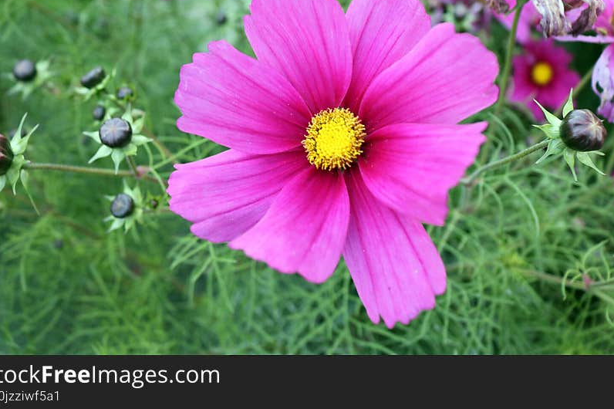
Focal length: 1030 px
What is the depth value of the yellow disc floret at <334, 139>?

approx. 24.7 centimetres

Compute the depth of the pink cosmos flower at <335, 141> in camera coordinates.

approx. 24.6 centimetres

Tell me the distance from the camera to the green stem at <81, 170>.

approx. 26.1 centimetres

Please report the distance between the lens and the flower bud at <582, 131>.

approx. 22.9 centimetres

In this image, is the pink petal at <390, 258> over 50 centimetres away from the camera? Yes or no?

no

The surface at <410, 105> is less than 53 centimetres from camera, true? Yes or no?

yes

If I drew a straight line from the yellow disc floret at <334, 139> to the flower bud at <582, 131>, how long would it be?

approx. 5.7 centimetres

